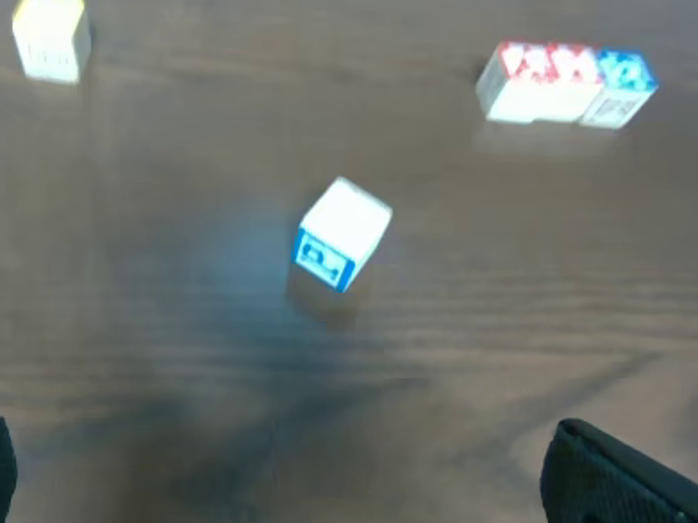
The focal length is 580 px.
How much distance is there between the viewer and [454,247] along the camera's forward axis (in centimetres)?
29.8

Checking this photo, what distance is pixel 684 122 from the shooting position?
392 millimetres

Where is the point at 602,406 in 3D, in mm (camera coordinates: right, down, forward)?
(110, 63, 271)

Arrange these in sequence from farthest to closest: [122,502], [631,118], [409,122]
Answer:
[631,118]
[409,122]
[122,502]

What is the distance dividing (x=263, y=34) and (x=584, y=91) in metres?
0.19

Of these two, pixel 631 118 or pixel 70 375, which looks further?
pixel 631 118

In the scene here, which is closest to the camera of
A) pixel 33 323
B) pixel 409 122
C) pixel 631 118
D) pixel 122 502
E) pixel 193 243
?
pixel 122 502

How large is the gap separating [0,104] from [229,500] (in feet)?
0.74

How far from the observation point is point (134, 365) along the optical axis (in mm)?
228

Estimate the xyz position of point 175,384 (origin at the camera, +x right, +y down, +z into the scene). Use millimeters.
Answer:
(-70, 50, 228)

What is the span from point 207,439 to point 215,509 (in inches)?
0.99

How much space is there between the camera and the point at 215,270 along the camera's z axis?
10.17 inches

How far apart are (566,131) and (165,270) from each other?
0.25 meters

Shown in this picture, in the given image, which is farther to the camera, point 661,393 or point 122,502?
point 661,393

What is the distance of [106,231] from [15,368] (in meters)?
0.07

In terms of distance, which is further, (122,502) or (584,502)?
(122,502)

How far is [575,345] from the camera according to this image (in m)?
0.28

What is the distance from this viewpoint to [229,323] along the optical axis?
0.25m

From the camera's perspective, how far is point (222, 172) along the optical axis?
0.942 feet

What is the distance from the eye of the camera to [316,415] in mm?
237

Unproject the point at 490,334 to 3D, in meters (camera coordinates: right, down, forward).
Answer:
(0.063, 0.033, 0.276)

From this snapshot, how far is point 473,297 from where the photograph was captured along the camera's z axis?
0.935 ft

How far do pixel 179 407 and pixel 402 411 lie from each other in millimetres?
92
